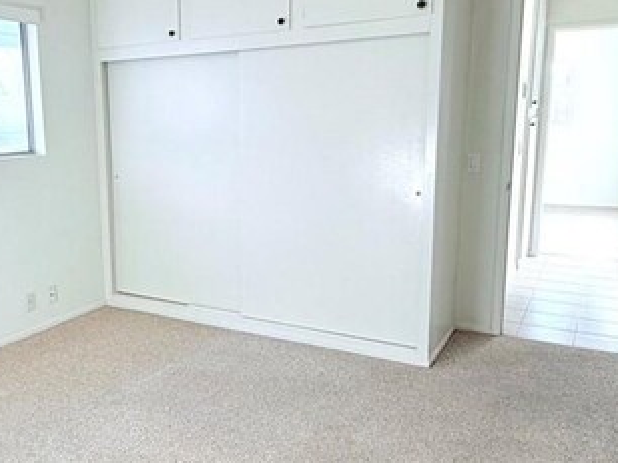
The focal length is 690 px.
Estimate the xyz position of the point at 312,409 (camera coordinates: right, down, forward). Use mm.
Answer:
(8, 844, 3264)

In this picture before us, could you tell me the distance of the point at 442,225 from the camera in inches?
157

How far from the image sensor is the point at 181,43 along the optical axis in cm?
430

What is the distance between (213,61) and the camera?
14.1 ft

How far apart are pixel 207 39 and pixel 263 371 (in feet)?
6.60

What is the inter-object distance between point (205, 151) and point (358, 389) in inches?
72.4

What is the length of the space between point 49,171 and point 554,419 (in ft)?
10.5

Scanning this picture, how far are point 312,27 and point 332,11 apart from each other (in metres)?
0.13

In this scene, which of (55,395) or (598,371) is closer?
(55,395)

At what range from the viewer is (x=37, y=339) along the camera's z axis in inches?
163

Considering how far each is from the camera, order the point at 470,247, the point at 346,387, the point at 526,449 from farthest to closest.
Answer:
the point at 470,247 → the point at 346,387 → the point at 526,449

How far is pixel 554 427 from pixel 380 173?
60.3 inches

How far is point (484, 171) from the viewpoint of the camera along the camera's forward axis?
4405 millimetres

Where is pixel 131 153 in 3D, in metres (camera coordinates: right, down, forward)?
(-1.23, -0.54, 4.70)

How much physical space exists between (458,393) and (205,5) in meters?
2.62

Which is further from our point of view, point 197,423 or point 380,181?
point 380,181

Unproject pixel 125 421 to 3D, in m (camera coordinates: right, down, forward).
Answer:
(-0.84, 0.88, 3.05)

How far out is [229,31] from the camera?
4140 millimetres

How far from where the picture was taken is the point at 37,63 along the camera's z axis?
4.14 m

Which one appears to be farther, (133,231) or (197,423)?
(133,231)

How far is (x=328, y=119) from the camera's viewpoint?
397cm

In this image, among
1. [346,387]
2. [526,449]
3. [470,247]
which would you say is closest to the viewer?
[526,449]

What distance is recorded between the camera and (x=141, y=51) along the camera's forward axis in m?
4.45
